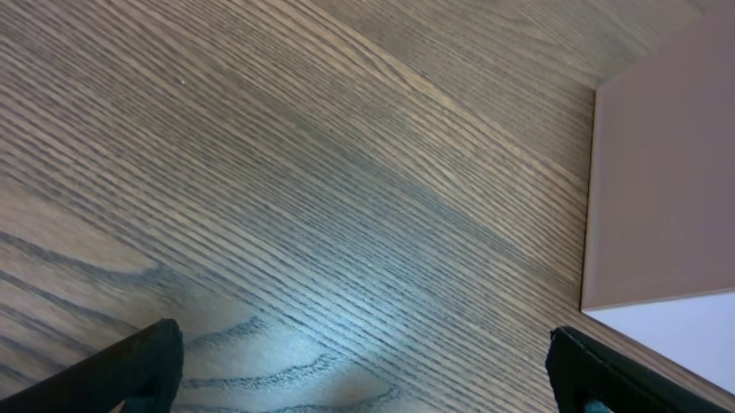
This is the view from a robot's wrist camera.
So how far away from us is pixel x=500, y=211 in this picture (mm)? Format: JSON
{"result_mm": 204}
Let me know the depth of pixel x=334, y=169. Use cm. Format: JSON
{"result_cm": 17.6}
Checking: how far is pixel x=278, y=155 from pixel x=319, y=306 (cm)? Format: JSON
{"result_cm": 6.9}
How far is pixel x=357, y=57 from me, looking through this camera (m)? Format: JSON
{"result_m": 0.207}
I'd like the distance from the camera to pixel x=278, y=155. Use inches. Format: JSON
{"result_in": 6.6}
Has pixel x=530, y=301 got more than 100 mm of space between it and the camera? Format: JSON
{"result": true}
